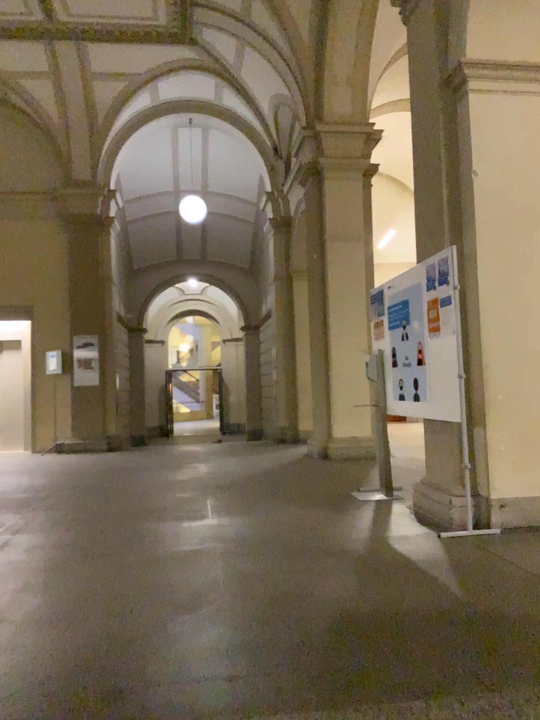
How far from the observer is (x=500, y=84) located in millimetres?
4242

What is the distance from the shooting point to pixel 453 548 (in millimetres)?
3555

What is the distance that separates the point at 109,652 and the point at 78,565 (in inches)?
49.4

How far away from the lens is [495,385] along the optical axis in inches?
161

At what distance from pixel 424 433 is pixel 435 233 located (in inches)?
57.9

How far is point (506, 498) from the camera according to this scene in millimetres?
4008

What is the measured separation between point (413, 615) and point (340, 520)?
1.77 metres

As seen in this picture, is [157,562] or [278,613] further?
[157,562]

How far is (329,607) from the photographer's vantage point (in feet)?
8.77

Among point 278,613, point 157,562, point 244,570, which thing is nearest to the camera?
point 278,613

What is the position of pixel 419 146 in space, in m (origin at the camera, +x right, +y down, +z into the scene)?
(1.18, -1.61, 4.70)

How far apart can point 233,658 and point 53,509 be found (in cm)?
321

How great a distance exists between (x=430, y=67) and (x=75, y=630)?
437 cm

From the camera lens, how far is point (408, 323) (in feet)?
15.7

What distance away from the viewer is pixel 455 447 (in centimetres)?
421

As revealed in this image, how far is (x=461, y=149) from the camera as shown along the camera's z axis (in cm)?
426

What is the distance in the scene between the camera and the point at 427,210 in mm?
4551

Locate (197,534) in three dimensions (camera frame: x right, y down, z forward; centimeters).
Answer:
(-48, 122, 403)

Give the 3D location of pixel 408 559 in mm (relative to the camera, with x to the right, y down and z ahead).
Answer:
(778, 1161, 3361)

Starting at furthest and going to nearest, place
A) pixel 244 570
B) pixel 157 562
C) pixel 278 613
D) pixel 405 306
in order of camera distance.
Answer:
pixel 405 306 → pixel 157 562 → pixel 244 570 → pixel 278 613

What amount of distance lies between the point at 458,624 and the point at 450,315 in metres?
2.15

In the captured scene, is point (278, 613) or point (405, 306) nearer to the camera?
point (278, 613)
